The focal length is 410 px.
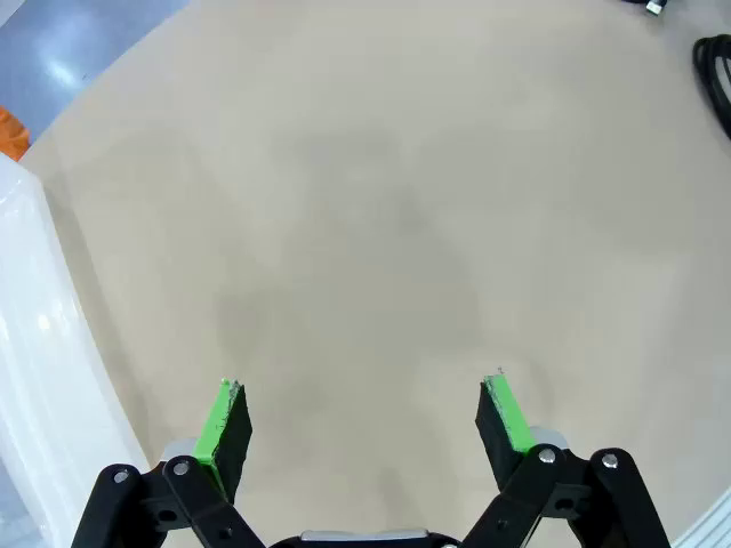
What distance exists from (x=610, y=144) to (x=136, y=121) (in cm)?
35.7

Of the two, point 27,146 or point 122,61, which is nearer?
point 122,61

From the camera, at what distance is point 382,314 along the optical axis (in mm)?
244

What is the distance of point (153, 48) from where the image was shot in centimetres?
29.1

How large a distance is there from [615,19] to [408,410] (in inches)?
13.44

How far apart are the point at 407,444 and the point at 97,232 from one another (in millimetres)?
274

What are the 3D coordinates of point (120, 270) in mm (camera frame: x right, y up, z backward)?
(-181, 8, -270)

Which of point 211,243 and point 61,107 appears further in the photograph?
point 61,107

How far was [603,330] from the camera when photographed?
226 millimetres

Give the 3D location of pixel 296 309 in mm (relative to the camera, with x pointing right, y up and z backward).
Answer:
(-42, -18, -250)

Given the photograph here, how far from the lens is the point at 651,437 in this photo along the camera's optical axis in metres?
0.213

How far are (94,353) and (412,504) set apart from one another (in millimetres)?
247

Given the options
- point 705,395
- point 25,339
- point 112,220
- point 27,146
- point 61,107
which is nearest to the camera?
point 25,339

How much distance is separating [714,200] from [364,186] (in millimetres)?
260

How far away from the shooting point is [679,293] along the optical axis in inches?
8.69

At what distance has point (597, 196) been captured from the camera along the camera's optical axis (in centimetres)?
23.5

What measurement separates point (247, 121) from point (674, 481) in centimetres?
39.7

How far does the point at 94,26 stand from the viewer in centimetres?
145.2

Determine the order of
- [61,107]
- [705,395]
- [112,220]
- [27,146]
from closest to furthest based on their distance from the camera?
[705,395], [112,220], [27,146], [61,107]

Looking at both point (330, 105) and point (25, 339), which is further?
point (330, 105)

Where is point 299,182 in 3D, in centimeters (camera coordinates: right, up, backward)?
(-4.2, 6.3, -25.9)

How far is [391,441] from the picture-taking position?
235mm

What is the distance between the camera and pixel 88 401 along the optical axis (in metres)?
0.216
